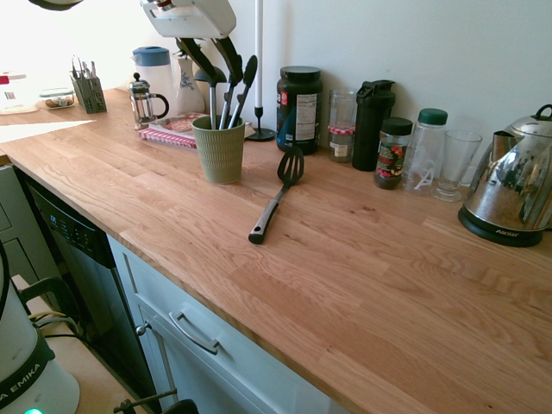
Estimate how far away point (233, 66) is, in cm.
61.6
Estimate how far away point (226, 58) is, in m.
0.595
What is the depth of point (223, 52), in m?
0.584
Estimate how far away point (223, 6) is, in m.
0.507
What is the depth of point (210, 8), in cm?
49.4
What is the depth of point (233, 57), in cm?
60.7
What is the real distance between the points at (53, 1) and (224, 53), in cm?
24.8
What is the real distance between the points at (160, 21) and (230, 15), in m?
0.163
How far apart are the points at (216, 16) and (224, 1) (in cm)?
2.6
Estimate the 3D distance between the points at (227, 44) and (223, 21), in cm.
6.9
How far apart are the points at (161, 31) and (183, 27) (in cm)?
8.1
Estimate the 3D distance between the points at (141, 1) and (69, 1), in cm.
15.5
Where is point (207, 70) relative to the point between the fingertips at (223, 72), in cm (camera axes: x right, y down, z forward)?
-3.5, -1.0, 1.3
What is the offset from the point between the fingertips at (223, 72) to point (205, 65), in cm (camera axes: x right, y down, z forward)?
-3.7, -1.8, 0.7
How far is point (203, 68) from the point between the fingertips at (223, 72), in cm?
4.5
